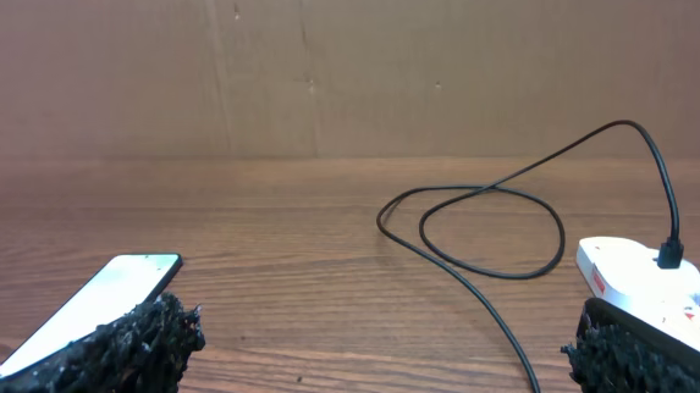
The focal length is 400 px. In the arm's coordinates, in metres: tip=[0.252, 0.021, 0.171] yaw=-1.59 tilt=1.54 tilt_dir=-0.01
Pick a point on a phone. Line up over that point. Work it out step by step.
Phone: at (109, 293)
Going straight down, the gripper lands: below the image
Error right in the image: about -0.267 m
Error up in the image: about 0.203 m
Image right, in the arm's axes = (cos(yaw), sin(yaw)) = (cos(-1.59), sin(-1.59)) = (-0.019, -1.000)
Image up, in the arm's axes = (-sin(yaw), cos(yaw)) = (1.000, -0.019)
Move = error right * image right + error up * image up = -0.267 * (-0.019, -1.000) + 0.203 * (1.000, -0.019) = (0.208, 0.263) m
New position = tip + move = (0.252, 0.021) + (0.208, 0.263) = (0.460, 0.284) m
Distance to move = sqrt(0.208^2 + 0.263^2) = 0.335 m
Lined up already (within 0.02 m)? 0.335 >= 0.02, so no
